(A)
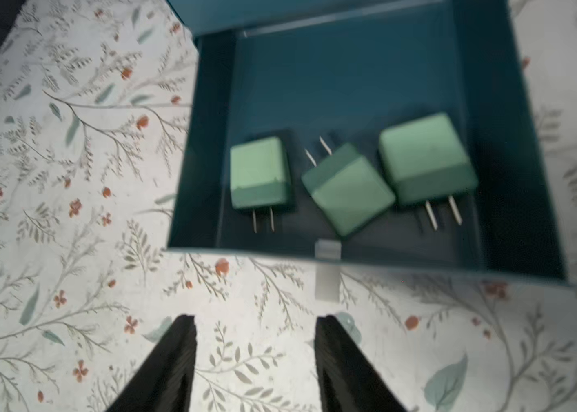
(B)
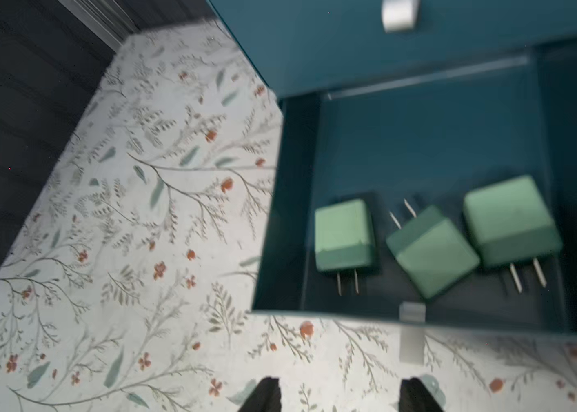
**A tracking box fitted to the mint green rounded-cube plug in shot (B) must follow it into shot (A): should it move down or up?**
up

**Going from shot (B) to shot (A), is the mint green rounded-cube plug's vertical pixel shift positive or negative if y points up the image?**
positive

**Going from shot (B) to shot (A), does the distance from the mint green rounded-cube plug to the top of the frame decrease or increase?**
decrease

